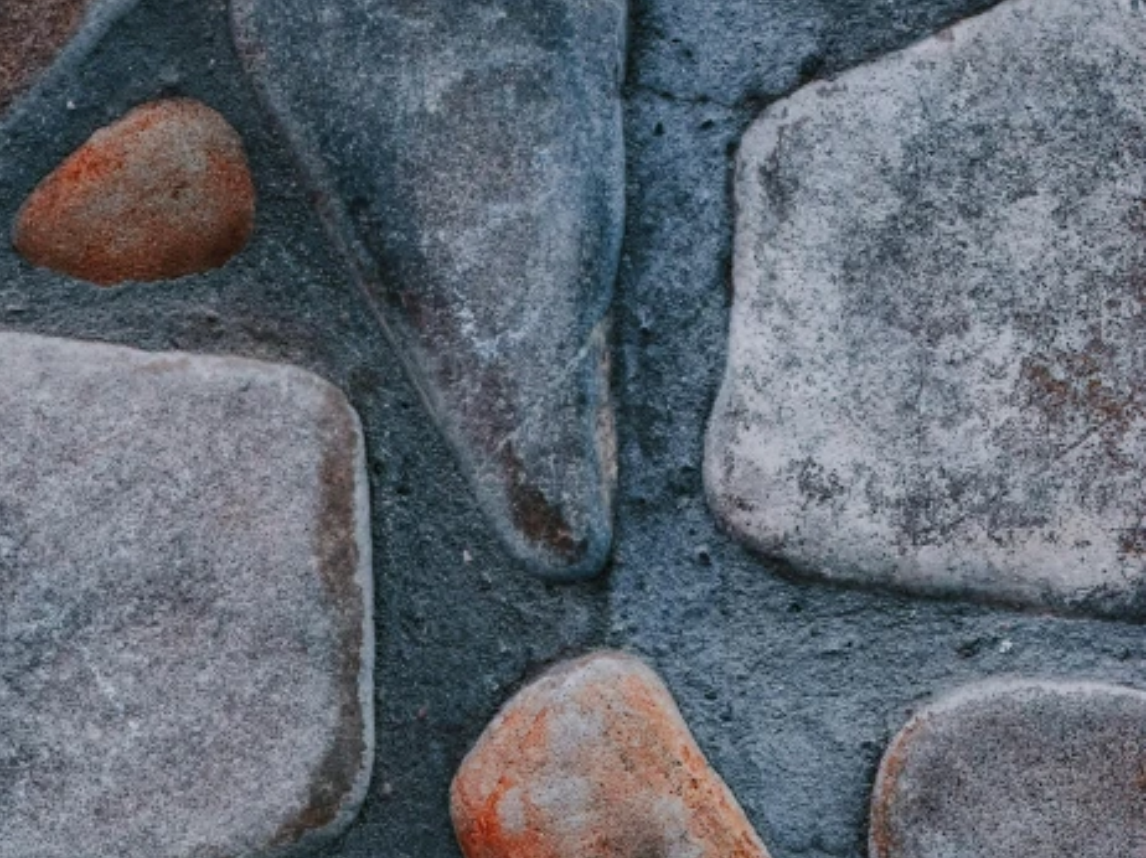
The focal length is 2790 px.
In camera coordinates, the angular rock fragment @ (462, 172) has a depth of 97 centimeters.
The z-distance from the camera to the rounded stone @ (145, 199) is 98 centimeters.
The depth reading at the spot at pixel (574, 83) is 98 centimeters.
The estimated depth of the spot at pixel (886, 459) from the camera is 98 centimeters.
